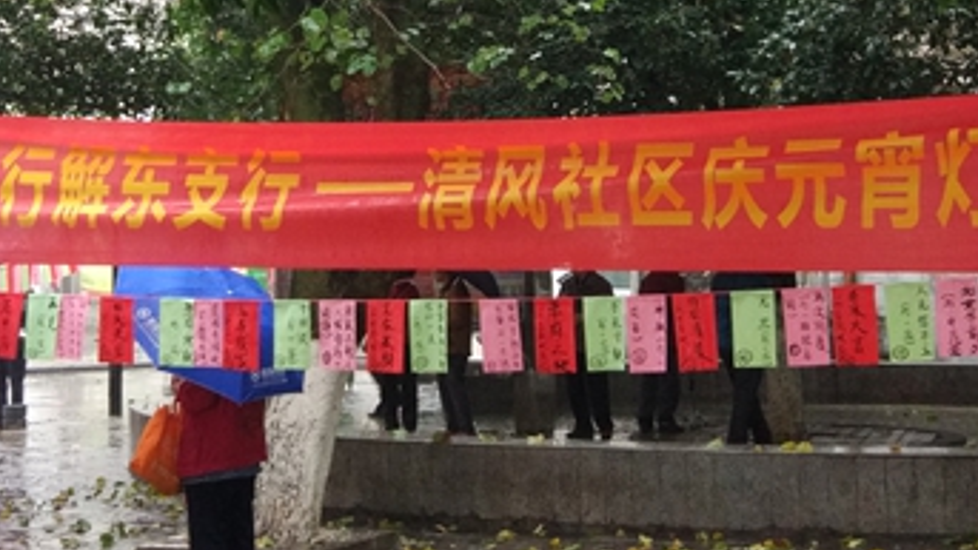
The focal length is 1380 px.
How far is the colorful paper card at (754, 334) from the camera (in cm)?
485.0
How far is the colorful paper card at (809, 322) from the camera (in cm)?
480.0
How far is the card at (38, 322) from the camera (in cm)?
547.3
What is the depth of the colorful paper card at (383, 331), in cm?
506.2
